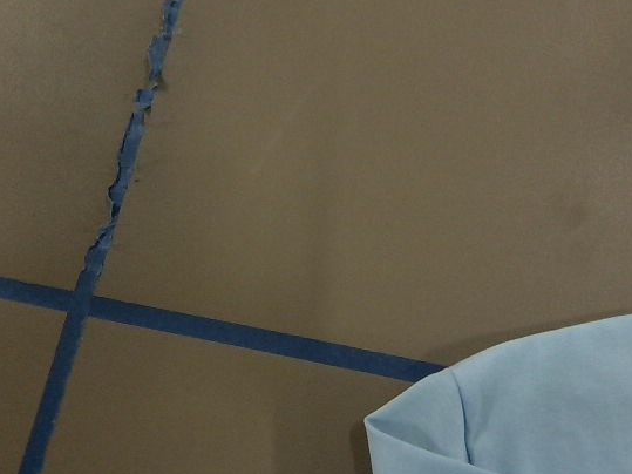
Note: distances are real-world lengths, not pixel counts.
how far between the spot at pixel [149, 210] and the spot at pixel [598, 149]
They're about 0.224 m apart.
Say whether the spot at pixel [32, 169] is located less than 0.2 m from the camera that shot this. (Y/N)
N.
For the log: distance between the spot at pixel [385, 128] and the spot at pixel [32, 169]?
They're about 0.179 m apart.
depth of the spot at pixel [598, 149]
Looks like 0.272 m.
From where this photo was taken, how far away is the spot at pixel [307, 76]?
About 0.287 m.
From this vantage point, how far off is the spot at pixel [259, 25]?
About 0.295 m from the camera.
